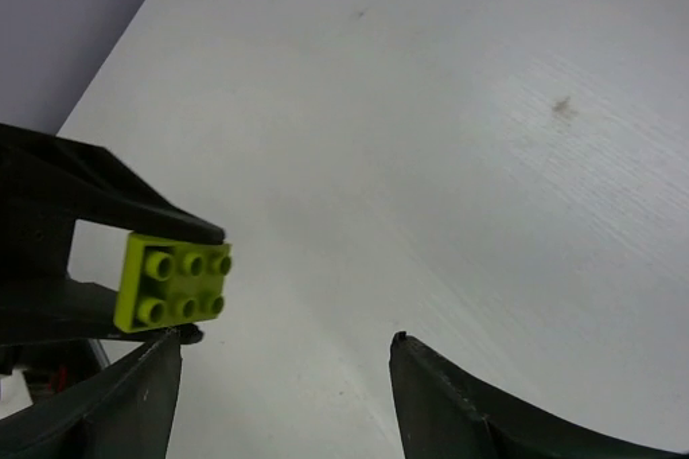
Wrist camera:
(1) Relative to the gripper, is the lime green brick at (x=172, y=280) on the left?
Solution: Yes
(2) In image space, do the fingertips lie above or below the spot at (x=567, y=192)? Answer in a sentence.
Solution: The fingertips appear below the spot at (x=567, y=192) in the picture.
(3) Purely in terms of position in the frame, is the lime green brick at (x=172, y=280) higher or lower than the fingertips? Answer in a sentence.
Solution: The lime green brick at (x=172, y=280) is higher in the frame.
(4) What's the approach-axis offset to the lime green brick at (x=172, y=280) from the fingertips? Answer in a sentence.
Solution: Ignoring sideways offset, the lime green brick at (x=172, y=280) is ahead of the fingertips along the approach axis by 3 cm.
